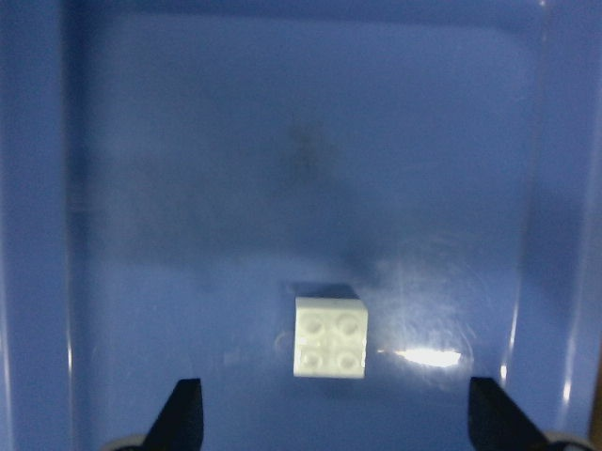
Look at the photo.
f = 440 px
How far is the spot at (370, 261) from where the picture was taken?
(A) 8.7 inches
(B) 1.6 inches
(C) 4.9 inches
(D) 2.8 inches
A
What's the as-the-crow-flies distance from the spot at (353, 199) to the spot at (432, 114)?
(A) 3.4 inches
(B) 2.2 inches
B
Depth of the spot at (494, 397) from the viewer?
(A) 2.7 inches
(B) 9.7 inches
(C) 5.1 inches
C
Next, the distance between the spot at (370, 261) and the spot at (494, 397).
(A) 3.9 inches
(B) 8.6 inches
A
